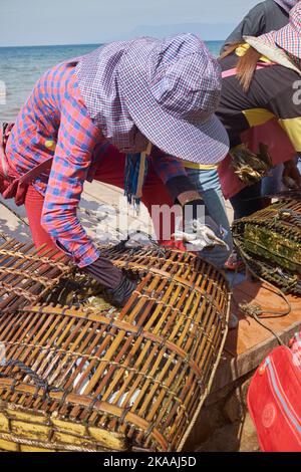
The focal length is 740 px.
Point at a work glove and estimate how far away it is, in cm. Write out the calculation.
Position in the image: (111, 281)
Edges: (93, 262), (127, 299)
Apparent size = √((127 - 93)² + (299 - 262)²) = 50 px
Physical size ≈ 15.8 cm
Distance from the camera = focal length · physical size / apparent size = 740 · 15.8 / 50 = 233.8 cm
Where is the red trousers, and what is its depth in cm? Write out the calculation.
Position in the image: (107, 177)
Edges: (27, 213), (164, 185)
Apparent size = √((164 - 27)² + (213 - 185)²) = 140 px
Physical size ≈ 49.8 cm
Distance from the camera = focal length · physical size / apparent size = 740 · 49.8 / 140 = 263.2 cm
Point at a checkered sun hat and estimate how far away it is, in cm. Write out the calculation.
Position in the image: (156, 95)
Edges: (81, 61), (226, 134)
Apparent size = √((226 - 81)² + (134 - 61)²) = 162 px
Physical size ≈ 45.9 cm
Distance from the camera = focal length · physical size / apparent size = 740 · 45.9 / 162 = 209.7 cm
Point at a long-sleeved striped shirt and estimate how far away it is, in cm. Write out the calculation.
Position in the image: (68, 157)
Edges: (46, 72), (88, 263)
Apparent size = √((88 - 46)² + (263 - 72)²) = 196 px
Physical size ≈ 58.8 cm
Distance from the camera = focal length · physical size / apparent size = 740 · 58.8 / 196 = 222.0 cm
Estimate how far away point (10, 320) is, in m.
2.285
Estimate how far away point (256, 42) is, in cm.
274.5
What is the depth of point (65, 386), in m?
2.029
